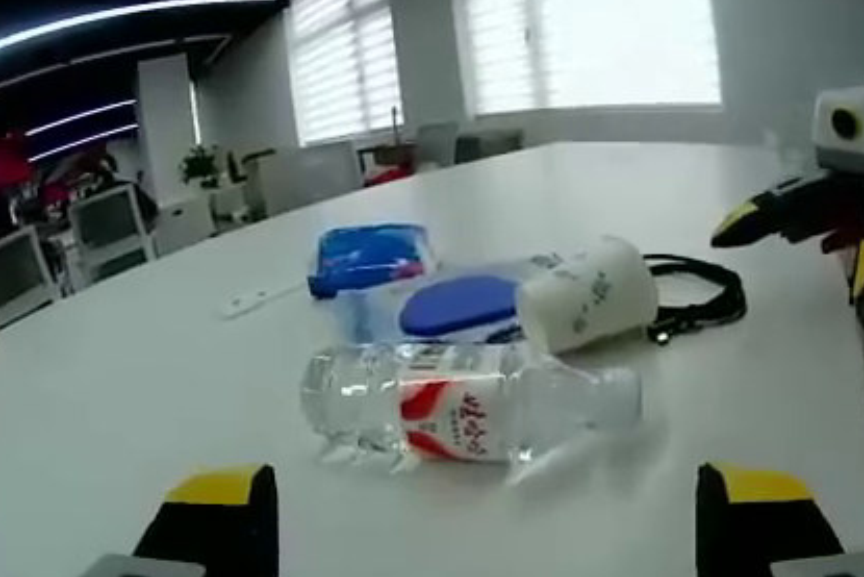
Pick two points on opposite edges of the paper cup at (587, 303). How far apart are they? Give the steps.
True span ≈ 6.0 cm
Edge pixels: (564, 260), (606, 337)
Span in pixels = √((606 - 564)² + (337 - 260)²) = 88 px
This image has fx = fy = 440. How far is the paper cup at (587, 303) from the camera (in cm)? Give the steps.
Depth = focal length × true span / span in pixels = 440 × 6.0 / 88 = 30.0 cm
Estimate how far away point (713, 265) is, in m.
0.393
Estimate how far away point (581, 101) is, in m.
2.506
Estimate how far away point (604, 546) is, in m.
0.155
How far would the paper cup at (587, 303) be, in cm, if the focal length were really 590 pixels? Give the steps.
Depth = focal length × true span / span in pixels = 590 × 6.0 / 88 = 40.2 cm
